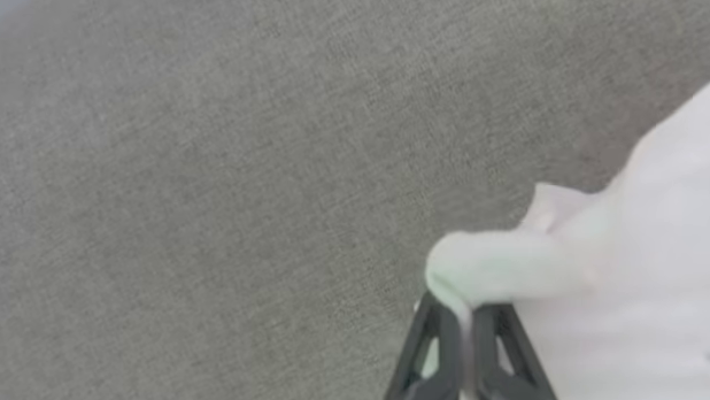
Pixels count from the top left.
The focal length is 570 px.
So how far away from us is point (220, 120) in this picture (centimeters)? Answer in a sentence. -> Along the camera's viewing axis, point (220, 120) is 22.2 centimeters out.
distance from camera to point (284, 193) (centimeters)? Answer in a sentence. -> The estimated depth of point (284, 193) from the camera is 21.1 centimeters.
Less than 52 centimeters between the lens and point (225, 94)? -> Yes
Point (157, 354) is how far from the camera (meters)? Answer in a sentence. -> The estimated depth of point (157, 354) from the camera is 0.218 meters.
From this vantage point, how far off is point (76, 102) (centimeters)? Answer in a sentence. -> Point (76, 102) lies at roughly 24.2 centimeters from the camera.
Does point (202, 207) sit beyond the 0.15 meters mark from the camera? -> Yes
